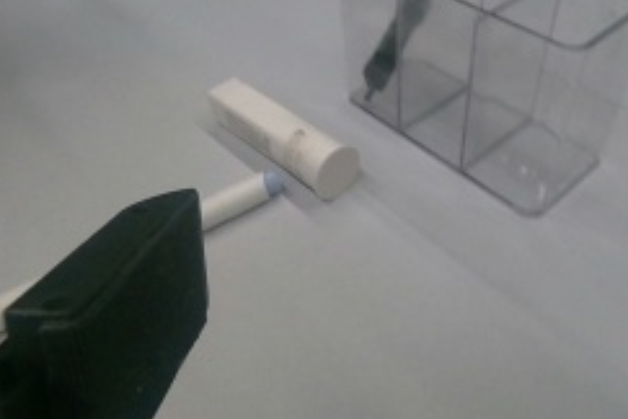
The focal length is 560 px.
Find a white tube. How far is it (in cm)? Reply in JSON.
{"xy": [316, 159], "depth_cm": 24.3}
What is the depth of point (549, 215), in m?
0.249
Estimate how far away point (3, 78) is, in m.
0.333
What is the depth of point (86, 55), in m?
0.349
